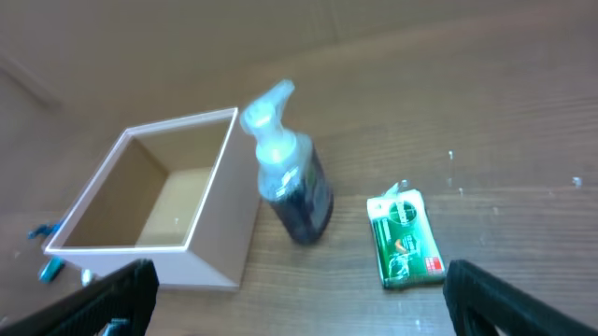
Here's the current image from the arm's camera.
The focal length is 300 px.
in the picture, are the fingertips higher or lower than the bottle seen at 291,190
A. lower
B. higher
A
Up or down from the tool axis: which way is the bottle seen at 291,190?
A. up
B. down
B
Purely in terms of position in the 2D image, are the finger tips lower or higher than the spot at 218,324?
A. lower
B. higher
B
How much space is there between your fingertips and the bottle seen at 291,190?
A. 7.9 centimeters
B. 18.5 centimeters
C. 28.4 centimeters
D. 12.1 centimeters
B
